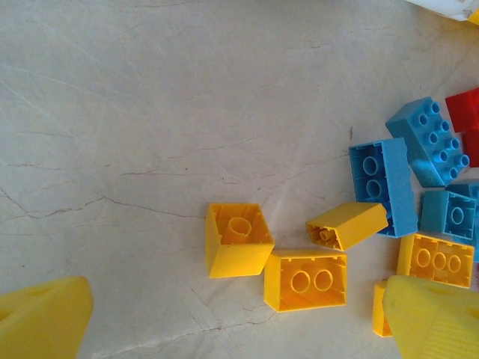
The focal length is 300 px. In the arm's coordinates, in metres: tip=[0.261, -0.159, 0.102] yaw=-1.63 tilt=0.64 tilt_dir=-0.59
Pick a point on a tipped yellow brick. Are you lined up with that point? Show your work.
Tipped yellow brick: at (238, 239)
Spot straight below the gripper: (185, 252)
Gap right in the image ≈ 0.025 m
Gap up in the image ≈ 0.008 m
Image right, in the arm's axes = (cos(yaw), sin(yaw)) = (cos(-1.63), sin(-1.63)) = (-0.059, -0.998)
Image up, in the arm's axes = (-sin(yaw), cos(yaw)) = (0.998, -0.059)
Move = gap right × image right + gap up × image up = 0.025 × (-0.059, -0.998) + 0.008 × (0.998, -0.059) = (0.007, -0.025) m
New position = tip + move = (0.261, -0.159) + (0.007, -0.025) = (0.268, -0.184) m
Length of the move = √(0.007² + (-0.025)²) = 0.026 m
Lined up (within 0.02 m)? 0.026 ≥ 0.02, so no
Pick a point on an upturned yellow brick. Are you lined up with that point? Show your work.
Upturned yellow brick: at (307, 280)
Spot straight below the gripper: (185, 252)
Gap right in the image ≈ 0.068 m
Gap up in the image ≈ -0.018 m
Image right, in the arm's axes = (cos(yaw), sin(yaw)) = (cos(-1.63), sin(-1.63)) = (-0.059, -0.998)
Image up, in the arm's axes = (-sin(yaw), cos(yaw)) = (0.998, -0.059)
Move = gap right × image right + gap up × image up = 0.068 × (-0.059, -0.998) + (-0.018) × (0.998, -0.059) = (-0.022, -0.067) m
New position = tip + move = (0.261, -0.159) + (-0.022, -0.067) = (0.239, -0.226) m
Length of the move = √((-0.022)² + (-0.067)²) = 0.071 m
Lined up (within 0.02 m)? 0.071 ≥ 0.02, so no
